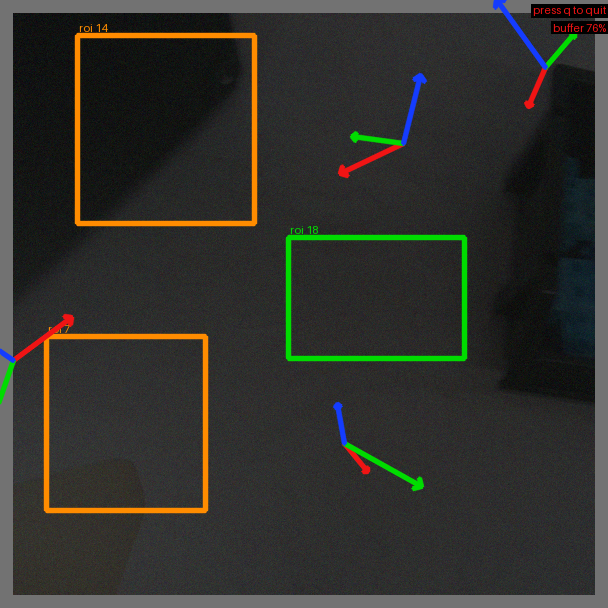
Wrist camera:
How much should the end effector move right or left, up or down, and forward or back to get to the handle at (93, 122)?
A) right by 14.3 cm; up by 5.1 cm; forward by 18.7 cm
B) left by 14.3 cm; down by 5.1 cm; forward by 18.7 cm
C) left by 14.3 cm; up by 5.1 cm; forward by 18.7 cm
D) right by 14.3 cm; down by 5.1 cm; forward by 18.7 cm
C
